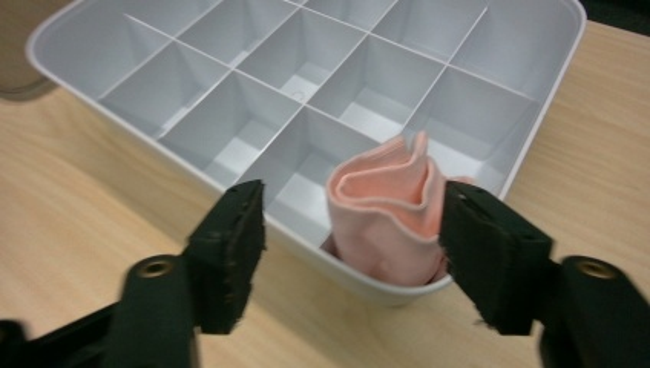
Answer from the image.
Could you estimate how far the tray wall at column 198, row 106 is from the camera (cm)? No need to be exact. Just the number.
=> 22
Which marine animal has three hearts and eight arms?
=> The octopus
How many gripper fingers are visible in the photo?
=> Two gripper fingers are visible.
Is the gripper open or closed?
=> Open
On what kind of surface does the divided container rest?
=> A light wood-grain tabletop
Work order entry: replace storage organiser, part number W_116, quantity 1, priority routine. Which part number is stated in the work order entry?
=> The stated part number is W_116.
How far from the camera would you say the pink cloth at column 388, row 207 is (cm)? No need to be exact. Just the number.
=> 15
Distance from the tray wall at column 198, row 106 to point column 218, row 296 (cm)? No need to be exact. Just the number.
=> 18
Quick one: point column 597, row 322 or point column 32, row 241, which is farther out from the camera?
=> point column 32, row 241
